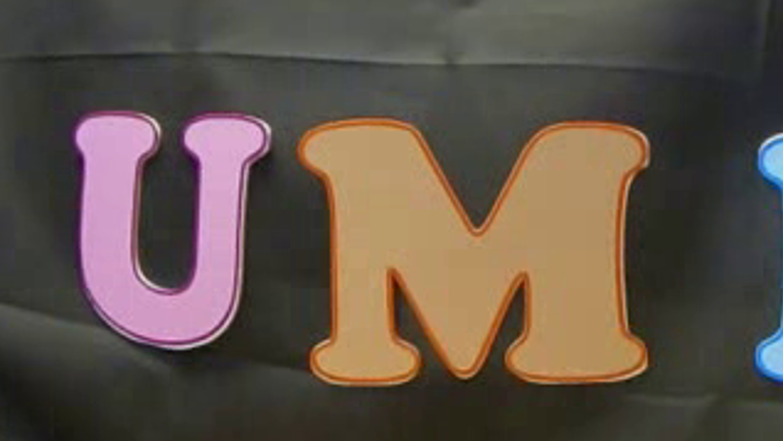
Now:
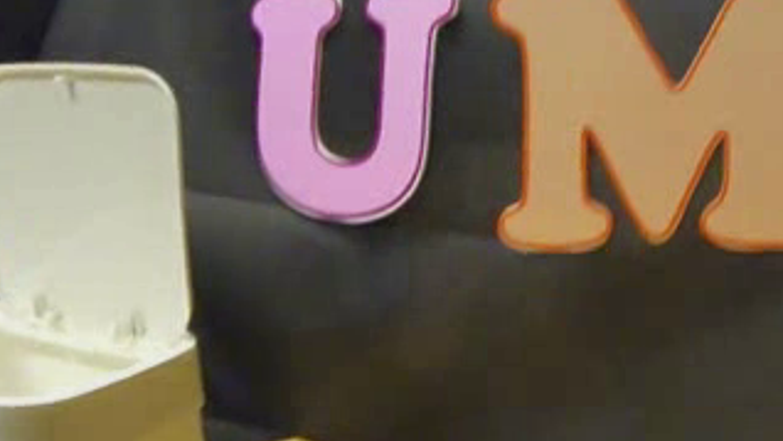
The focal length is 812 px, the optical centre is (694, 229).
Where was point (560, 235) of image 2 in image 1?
[370, 370]
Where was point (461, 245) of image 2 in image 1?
[276, 375]
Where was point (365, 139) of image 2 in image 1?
[183, 270]
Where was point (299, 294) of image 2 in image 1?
[128, 413]
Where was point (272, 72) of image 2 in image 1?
[94, 197]
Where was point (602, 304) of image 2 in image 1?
[414, 432]
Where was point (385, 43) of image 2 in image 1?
[200, 176]
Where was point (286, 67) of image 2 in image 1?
[108, 193]
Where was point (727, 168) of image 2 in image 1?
[529, 309]
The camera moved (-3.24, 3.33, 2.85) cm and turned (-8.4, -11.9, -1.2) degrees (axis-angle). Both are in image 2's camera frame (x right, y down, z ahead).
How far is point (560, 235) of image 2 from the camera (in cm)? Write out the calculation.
Same point in image 1: (370, 370)
Lens distortion: too large to triangulate
Depth ≈ 81.8 cm
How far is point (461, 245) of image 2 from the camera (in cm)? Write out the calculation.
Same point in image 1: (276, 375)
Lens distortion: too large to triangulate
Depth ≈ 84.1 cm
